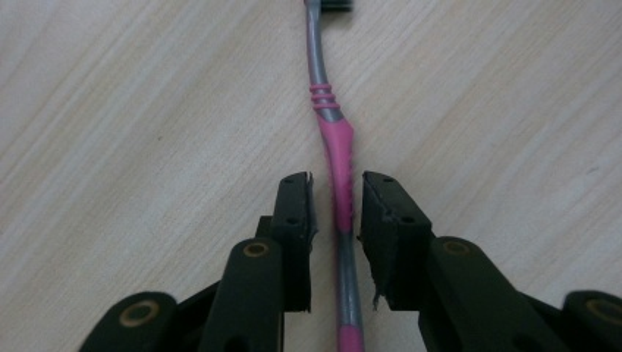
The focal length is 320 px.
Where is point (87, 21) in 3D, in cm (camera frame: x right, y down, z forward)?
(-9.0, -6.3, 12.7)

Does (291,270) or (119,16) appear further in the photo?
(119,16)

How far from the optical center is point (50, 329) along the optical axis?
0.418 ft

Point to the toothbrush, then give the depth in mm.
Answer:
(338, 147), 114 mm

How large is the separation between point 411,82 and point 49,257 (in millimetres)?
159

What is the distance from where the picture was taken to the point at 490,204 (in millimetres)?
116

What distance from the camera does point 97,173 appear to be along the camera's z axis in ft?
0.41

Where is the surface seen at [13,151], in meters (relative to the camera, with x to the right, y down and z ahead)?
(-0.121, -0.010, 0.129)

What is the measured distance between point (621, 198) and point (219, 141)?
0.15 meters

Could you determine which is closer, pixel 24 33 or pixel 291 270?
pixel 291 270

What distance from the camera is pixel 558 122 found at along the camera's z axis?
11.5cm

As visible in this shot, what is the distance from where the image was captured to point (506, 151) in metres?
0.12

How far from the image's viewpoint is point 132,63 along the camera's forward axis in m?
0.13

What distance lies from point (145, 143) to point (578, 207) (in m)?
0.16

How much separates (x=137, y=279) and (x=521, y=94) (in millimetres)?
163

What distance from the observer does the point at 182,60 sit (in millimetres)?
125

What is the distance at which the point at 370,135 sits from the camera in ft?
0.39
